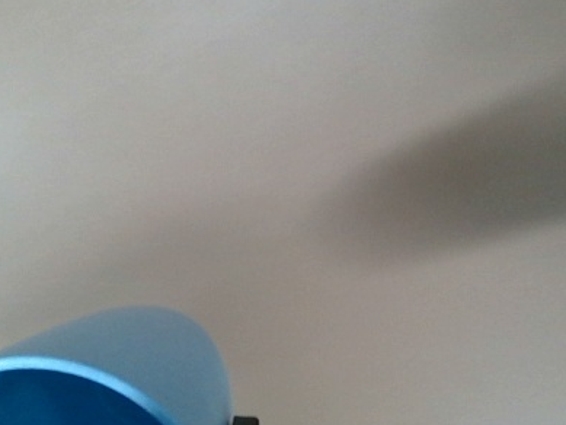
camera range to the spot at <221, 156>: 39.8 centimeters
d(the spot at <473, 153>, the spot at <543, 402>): 20.1 centimeters
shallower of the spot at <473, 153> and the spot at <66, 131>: The spot at <473, 153>
